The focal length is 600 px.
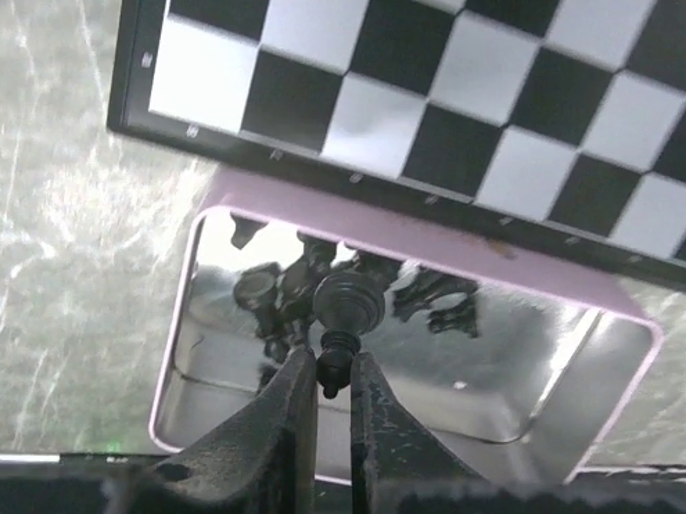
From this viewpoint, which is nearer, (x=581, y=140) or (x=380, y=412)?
(x=380, y=412)

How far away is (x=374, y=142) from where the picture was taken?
0.752ft

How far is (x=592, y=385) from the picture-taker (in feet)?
0.892

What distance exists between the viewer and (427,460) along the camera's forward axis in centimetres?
7.6

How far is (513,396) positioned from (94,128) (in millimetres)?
233

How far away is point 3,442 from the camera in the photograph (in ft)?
1.011

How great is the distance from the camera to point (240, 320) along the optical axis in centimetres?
27.6

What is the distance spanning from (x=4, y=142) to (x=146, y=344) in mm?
105

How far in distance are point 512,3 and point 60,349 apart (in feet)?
0.803

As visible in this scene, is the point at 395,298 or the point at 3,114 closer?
the point at 3,114

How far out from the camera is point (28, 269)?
265 mm

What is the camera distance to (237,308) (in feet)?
0.889

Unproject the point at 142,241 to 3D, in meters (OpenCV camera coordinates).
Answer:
(-0.086, -0.006, 0.261)

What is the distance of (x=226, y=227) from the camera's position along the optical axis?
0.833 feet

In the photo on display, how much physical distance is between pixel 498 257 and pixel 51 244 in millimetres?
188

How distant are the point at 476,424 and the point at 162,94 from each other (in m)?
0.222

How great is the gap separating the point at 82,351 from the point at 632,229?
0.256m

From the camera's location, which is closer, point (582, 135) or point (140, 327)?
point (582, 135)

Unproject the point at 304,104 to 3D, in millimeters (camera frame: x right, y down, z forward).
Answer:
(-14, -55, 222)

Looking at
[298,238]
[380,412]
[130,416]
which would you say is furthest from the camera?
[130,416]

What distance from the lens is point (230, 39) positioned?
8.30 inches

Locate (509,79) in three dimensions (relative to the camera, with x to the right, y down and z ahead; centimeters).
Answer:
(6.1, -6.5, 22.1)

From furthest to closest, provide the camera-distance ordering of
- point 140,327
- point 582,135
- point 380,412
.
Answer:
point 140,327, point 582,135, point 380,412
